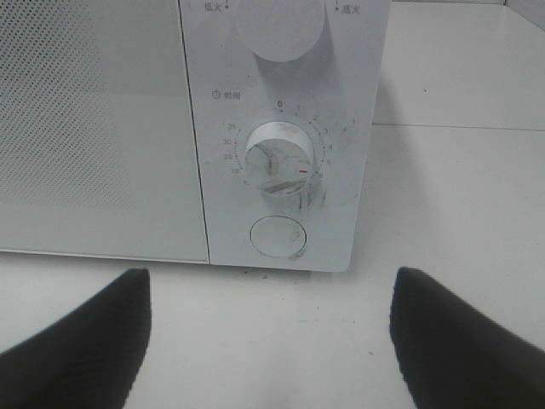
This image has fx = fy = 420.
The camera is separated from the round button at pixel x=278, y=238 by 0.27 m.
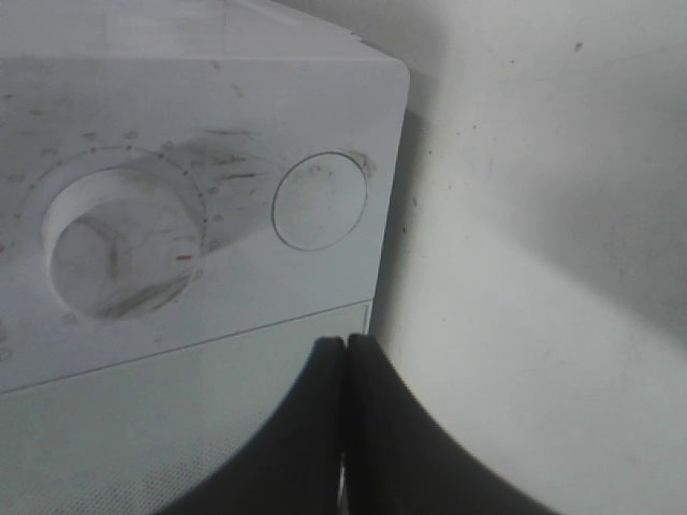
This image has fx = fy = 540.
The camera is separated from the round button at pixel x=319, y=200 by 0.18 m.
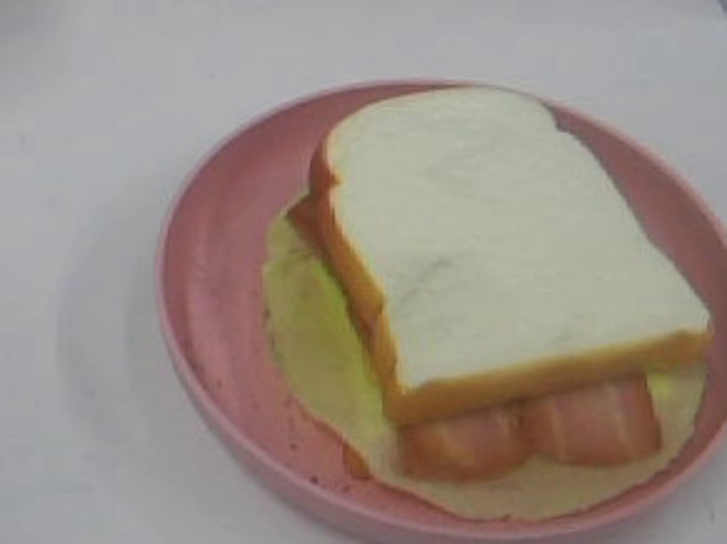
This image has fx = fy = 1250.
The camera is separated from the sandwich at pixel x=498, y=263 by 0.42 m.
